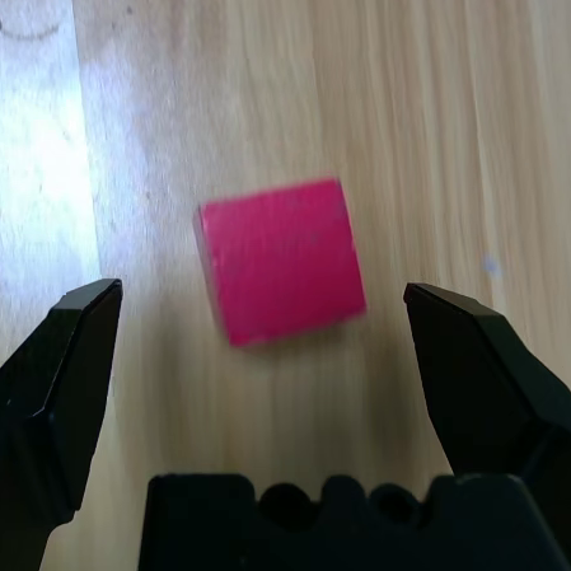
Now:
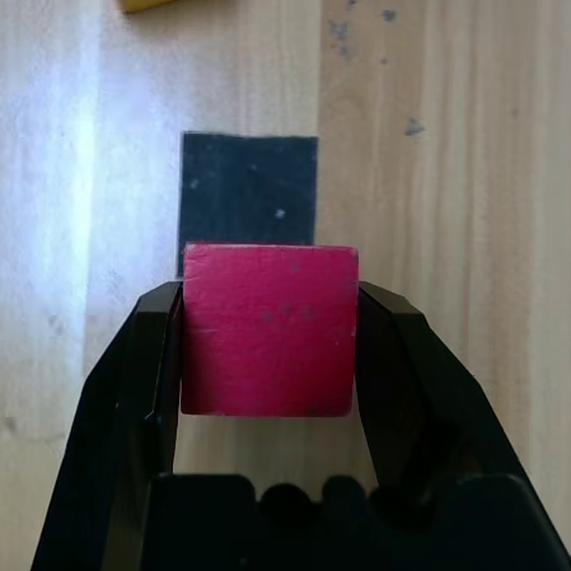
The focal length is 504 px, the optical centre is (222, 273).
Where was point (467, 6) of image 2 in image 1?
out of view
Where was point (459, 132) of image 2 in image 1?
out of view
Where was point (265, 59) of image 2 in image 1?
out of view
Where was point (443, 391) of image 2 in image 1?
on the gripper
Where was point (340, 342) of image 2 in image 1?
moved
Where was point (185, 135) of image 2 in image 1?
out of view
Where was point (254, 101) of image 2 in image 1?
out of view
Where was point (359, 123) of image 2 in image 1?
out of view
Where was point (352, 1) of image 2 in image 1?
out of view
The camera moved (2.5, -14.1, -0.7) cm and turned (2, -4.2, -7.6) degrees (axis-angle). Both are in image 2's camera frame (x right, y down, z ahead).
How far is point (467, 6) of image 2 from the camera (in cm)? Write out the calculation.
In image 1: out of view, so can't triangulate
Depth by eye ≈ 18.2 cm
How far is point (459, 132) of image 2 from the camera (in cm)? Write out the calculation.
In image 1: out of view, so can't triangulate
Depth by eye ≈ 18.2 cm
